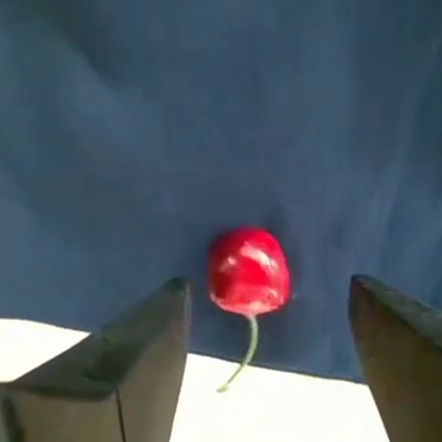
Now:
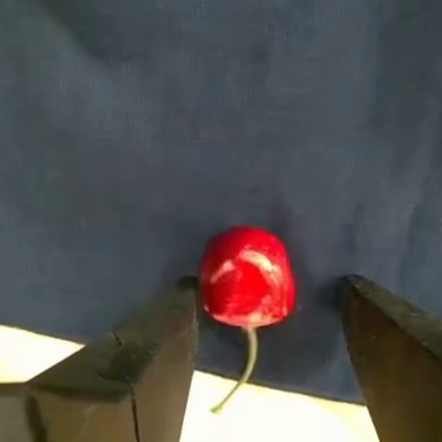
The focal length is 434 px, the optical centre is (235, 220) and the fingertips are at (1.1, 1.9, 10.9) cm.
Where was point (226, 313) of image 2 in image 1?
[230, 302]
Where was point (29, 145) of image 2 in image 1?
[47, 155]
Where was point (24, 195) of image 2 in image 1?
[43, 200]
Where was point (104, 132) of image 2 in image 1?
[114, 142]
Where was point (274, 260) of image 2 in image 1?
[271, 255]
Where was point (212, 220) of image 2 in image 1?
[213, 220]
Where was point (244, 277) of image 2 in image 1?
[245, 271]
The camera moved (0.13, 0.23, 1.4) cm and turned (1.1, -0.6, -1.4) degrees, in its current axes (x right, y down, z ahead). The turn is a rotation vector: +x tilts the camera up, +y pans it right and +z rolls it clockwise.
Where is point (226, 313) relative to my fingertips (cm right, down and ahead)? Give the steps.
Same point in image 1: (230, 302)
Lens distortion: small
Corrected for the turn = (230, 302) rotated by (-1.1, 0.6, 1.4) degrees = (232, 311)
Disparity in x = 232 - 226 = 6 px, too small to triangulate
Estimated depth ≈ 10.0 cm
Right of the camera = (x - centre x) × depth / focal length = (226 - 235) × 10.0 / 434 = -0.2 cm
Down from the camera = (y - centre y) × depth / focal length = (313 - 220) × 10.0 / 434 = 2.1 cm
Offset = (right, down, depth) - fingertips = (-0.2, 2.1, 10.0) - (1.1, 1.9, 10.9) = (-1.3, 0.2, -0.9) cm
Between the fingers? yes
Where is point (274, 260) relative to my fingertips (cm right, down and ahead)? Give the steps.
Same point in image 1: (271, 255)
Lens distortion: small
Corrected for the turn = (271, 255) rotated by (-1.1, 0.6, 1.4) degrees = (275, 264)
Disparity in y = 264 - 260 = 4 px, too small to triangulate
Estimated depth ≈ 10.1 cm
Right of the camera = (x - centre x) × depth / focal length = (274 - 235) × 10.1 / 434 = 0.9 cm
Down from the camera = (y - centre y) × depth / focal length = (260 - 220) × 10.1 / 434 = 0.9 cm
Offset = (right, down, depth) - fingertips = (0.9, 0.9, 10.1) - (1.1, 1.9, 10.9) = (-0.2, -1.0, -0.8) cm
Between the fingers? maybe
